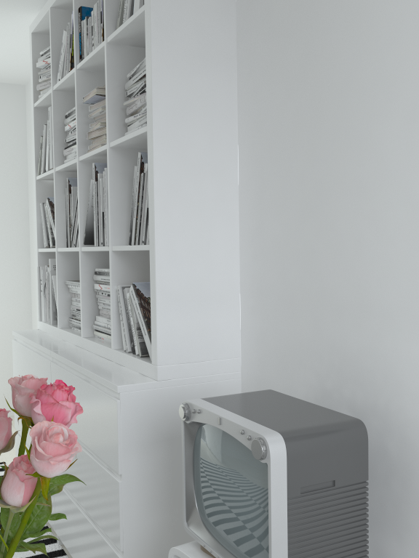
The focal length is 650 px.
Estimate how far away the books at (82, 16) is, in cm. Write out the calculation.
Edge pixels: (89, 7), (80, 59)
True span: about 22.3 cm
Span in the image = sqrt((89 - 80)^2 + (59 - 7)^2) = 53 px
Distance = focal length * true span / span in the image = 650 * 22.3 / 53 = 273.5 cm
